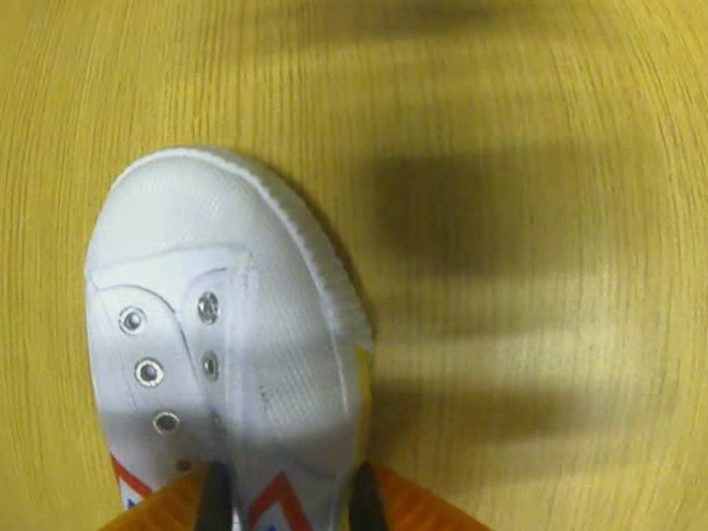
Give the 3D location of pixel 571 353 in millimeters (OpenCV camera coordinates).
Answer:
(69, 30, 138)

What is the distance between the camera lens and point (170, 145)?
18.1 centimetres

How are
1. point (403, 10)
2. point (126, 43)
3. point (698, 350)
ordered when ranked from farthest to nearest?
1. point (126, 43)
2. point (403, 10)
3. point (698, 350)

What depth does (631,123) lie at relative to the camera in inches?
5.33

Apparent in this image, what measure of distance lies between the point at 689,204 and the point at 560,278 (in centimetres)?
5.6

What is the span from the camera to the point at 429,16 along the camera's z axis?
157mm

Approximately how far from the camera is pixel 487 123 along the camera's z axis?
0.150m

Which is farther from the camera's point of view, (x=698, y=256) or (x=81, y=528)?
(x=81, y=528)

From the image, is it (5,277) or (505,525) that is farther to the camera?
(5,277)

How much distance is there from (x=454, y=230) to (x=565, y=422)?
8.0 centimetres

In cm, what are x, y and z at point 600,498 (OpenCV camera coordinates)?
(8.7, 8.8, 12.9)

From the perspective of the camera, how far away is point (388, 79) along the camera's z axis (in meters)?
0.160

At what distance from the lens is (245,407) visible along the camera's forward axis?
4.67 inches

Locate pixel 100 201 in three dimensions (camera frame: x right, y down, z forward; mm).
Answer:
(-110, -34, 188)

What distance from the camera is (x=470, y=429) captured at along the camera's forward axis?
5.72 inches

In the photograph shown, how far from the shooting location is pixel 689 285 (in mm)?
127

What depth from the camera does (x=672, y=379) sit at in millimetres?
127

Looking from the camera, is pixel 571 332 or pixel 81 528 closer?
pixel 571 332

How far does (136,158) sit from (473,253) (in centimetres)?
14.2

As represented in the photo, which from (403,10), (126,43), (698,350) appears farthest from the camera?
(126,43)

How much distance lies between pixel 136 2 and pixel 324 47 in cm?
11.9

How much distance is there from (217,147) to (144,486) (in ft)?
0.473

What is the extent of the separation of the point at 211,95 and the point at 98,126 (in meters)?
0.062
